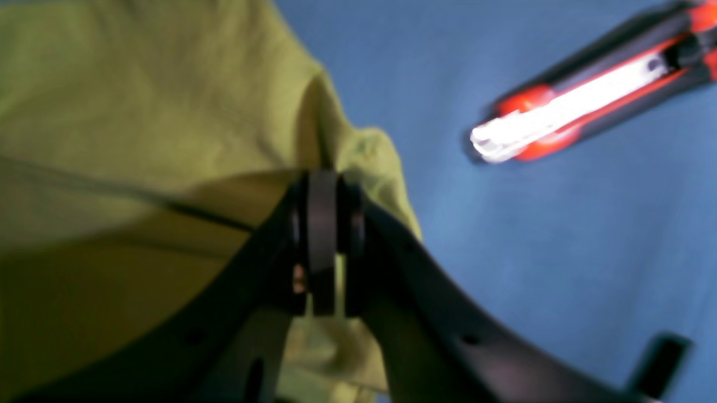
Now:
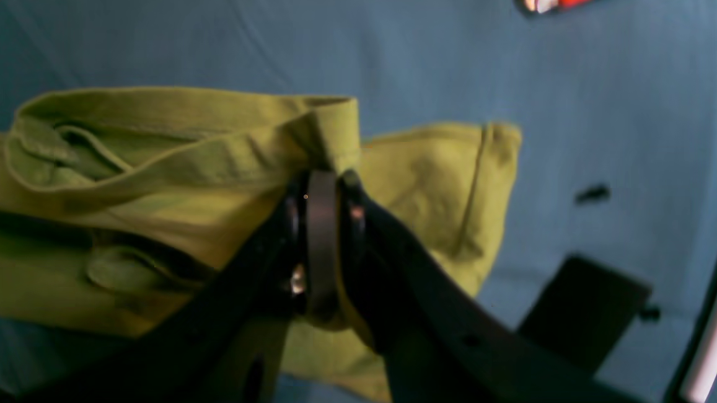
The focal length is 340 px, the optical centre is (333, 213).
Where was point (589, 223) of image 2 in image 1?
hidden
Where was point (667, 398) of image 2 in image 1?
out of view
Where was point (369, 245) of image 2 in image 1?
on the gripper
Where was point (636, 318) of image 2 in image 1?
out of view
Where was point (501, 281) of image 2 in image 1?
out of view
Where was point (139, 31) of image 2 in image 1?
out of view
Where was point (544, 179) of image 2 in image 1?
hidden
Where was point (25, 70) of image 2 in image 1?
out of view
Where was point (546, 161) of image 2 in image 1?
hidden
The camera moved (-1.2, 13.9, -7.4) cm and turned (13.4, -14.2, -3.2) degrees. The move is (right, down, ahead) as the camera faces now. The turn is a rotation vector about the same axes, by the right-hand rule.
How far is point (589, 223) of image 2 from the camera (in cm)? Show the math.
Same point in image 1: hidden, so can't triangulate
Depth ≈ 20.6 cm
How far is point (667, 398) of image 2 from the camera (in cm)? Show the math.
Same point in image 1: out of view, so can't triangulate
Depth ≈ 19.6 cm
